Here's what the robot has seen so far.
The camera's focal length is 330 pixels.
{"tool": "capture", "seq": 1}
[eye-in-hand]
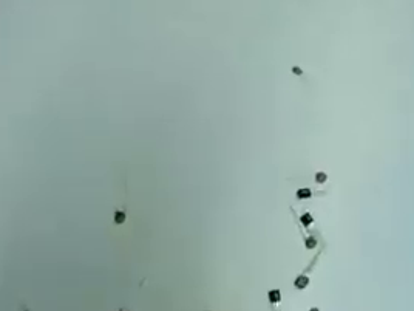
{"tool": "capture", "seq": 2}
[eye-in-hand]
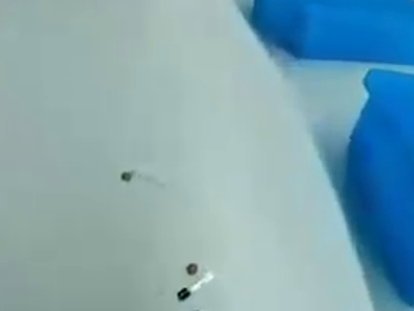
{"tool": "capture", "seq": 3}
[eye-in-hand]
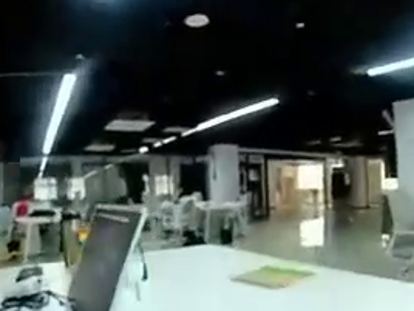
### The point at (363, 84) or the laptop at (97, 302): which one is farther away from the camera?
The point at (363, 84)

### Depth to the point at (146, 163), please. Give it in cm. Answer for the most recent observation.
495.3 centimetres

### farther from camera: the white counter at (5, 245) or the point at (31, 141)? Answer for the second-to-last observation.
The point at (31, 141)

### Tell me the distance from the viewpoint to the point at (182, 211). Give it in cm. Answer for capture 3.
471.3 centimetres

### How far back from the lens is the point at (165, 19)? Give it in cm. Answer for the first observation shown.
18.0 centimetres

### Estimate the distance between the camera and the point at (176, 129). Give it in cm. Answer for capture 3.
491.7 centimetres

